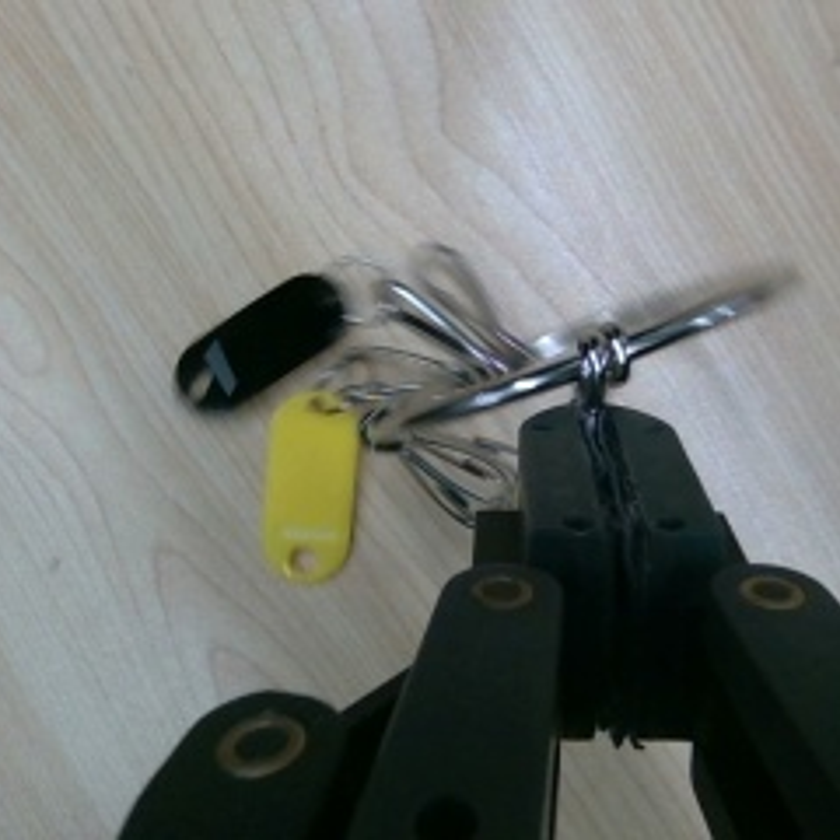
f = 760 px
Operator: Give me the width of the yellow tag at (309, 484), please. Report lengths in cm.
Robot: Probably around 2.2 centimetres.
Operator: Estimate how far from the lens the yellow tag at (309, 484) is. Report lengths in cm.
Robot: The depth is 18.5 centimetres.
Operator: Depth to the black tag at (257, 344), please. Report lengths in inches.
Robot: About 7.4 inches from the camera.
